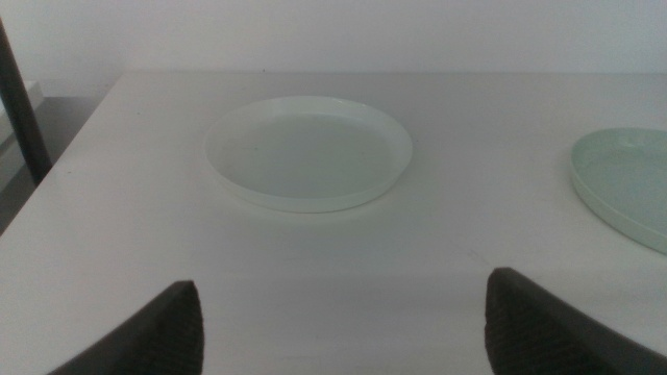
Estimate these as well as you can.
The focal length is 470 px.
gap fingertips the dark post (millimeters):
364
